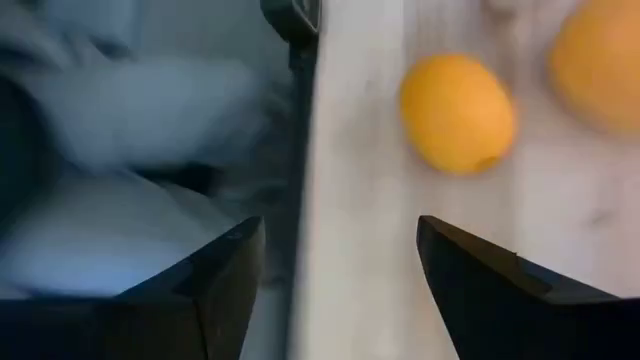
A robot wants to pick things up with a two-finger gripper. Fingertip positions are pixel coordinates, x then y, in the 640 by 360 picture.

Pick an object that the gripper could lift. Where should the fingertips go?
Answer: [[395, 150], [512, 85]]

